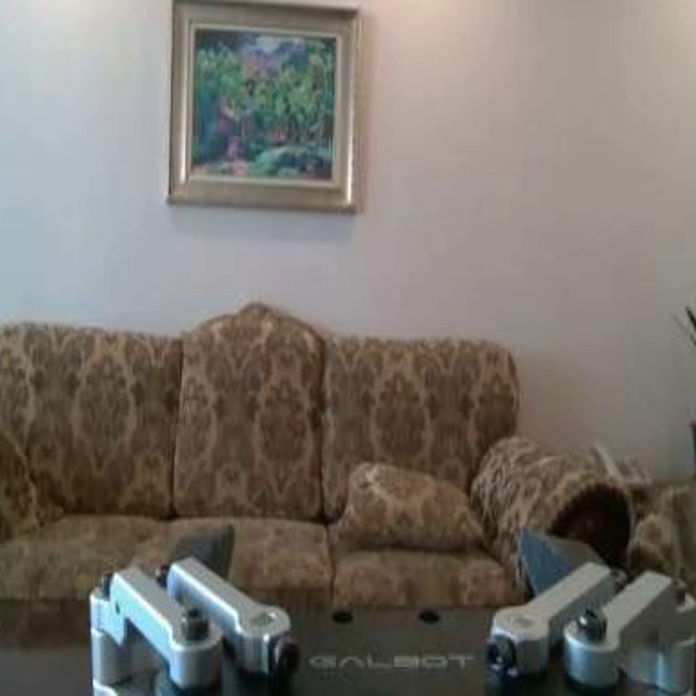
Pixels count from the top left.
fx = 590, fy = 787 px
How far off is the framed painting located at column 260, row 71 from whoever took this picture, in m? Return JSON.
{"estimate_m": 2.480}
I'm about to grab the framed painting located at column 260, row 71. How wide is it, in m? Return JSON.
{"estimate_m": 0.766}
